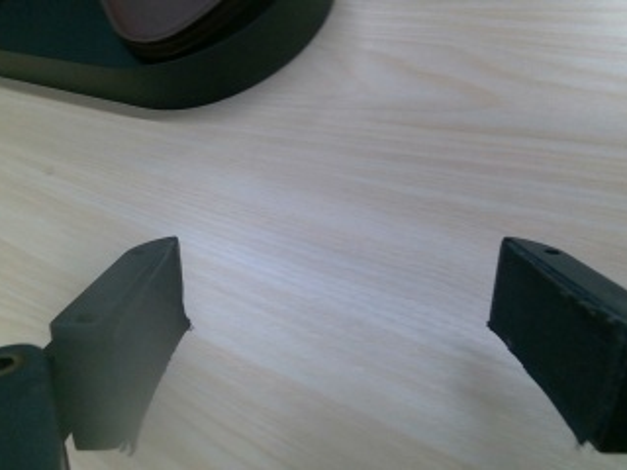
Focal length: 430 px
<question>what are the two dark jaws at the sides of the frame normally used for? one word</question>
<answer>Gripping</answer>
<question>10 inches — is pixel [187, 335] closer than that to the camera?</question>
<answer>yes</answer>
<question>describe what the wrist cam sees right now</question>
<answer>Two dark gripper fingers are open at the left and right edges, with nothing between them but a pale wood-grain surface. At the top left, part of a dark, rounded-corner tray-like object is in view, with a stack of thin rounded items in it.</answer>
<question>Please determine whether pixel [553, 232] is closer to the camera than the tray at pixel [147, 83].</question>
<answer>yes</answer>
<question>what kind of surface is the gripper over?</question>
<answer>It's over a pale surface with a light wood grain.</answer>
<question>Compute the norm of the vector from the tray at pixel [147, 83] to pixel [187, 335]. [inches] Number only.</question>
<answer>4.9</answer>
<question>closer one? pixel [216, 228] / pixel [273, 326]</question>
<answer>pixel [273, 326]</answer>
